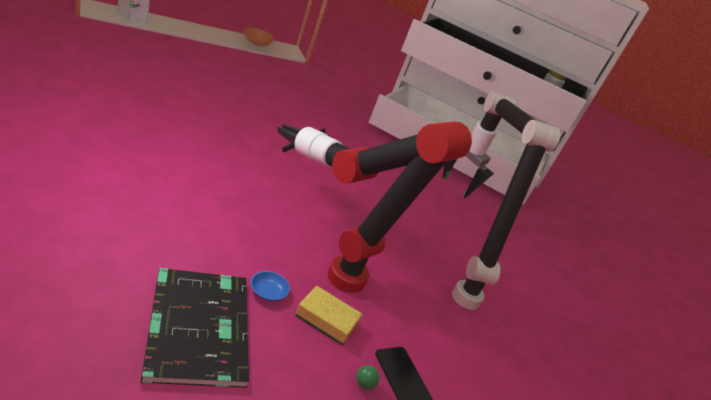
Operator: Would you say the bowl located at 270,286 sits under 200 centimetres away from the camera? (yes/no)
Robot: yes
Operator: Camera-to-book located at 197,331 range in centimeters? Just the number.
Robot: 93.5
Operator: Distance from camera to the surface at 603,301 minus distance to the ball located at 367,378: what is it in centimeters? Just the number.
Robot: 54.6
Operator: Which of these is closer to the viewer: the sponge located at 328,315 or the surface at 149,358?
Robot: surface at 149,358
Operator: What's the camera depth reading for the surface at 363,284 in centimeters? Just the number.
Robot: 117.3
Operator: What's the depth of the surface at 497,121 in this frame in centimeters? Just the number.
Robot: 137.5
